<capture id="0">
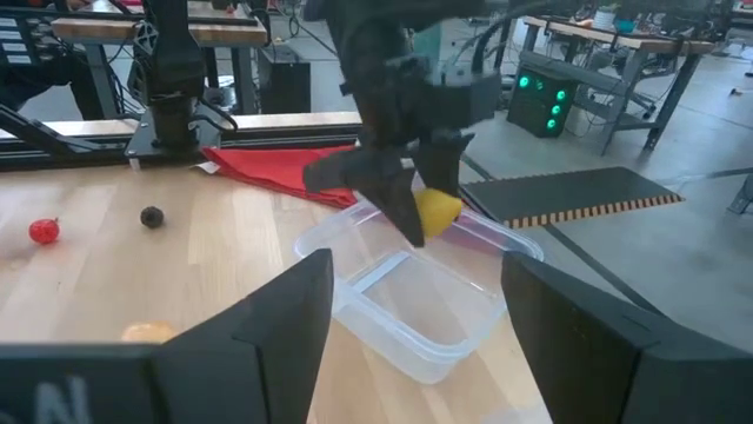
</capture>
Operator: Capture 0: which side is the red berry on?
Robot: left
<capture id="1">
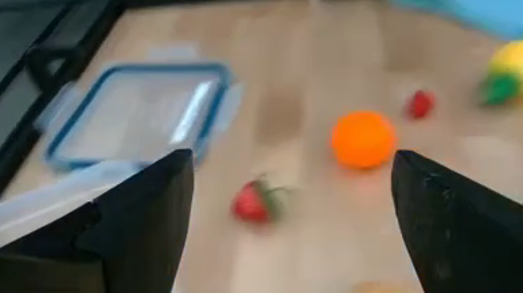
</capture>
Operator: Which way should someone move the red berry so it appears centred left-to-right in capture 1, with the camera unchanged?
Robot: left
